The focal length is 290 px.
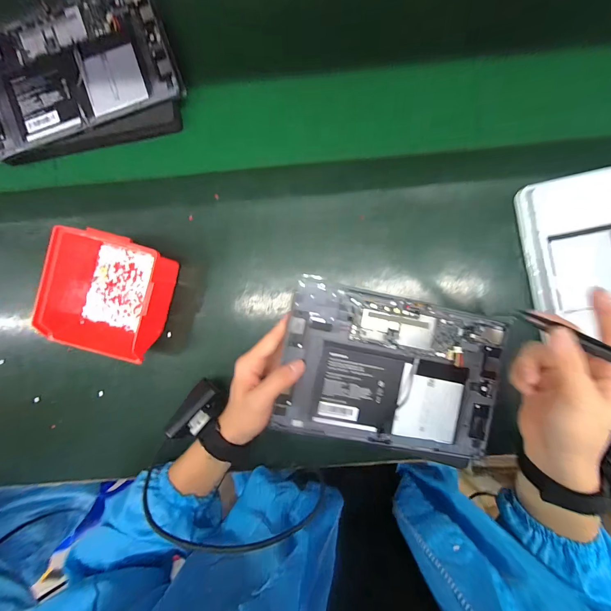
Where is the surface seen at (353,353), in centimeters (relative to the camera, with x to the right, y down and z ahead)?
(5.4, 5.4, 32.4)

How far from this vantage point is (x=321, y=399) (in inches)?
12.65

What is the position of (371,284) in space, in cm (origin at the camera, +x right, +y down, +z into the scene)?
(8.6, -2.7, 37.4)

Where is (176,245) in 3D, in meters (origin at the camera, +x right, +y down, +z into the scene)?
(-0.166, -0.078, 0.372)

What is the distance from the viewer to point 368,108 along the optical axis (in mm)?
490

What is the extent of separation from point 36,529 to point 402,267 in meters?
0.808

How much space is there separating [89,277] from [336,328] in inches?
12.84

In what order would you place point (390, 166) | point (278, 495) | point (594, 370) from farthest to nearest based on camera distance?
1. point (390, 166)
2. point (278, 495)
3. point (594, 370)

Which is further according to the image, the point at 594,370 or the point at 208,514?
the point at 208,514

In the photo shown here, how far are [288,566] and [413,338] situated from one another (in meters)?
0.239

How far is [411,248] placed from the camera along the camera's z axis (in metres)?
0.375

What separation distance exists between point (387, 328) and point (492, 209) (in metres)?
0.212

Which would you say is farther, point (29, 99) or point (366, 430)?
point (29, 99)

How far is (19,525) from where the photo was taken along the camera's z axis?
52.3cm

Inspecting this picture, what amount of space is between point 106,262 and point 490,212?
19.71 inches

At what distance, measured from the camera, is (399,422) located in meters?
0.331

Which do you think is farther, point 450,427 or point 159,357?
point 159,357

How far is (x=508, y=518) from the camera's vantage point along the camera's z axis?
12.45 inches

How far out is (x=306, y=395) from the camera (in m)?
0.321

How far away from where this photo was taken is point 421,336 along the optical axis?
331 mm

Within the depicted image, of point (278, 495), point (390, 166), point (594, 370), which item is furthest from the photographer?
point (390, 166)

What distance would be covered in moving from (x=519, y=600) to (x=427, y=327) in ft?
0.730

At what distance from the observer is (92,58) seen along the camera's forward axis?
0.366 meters
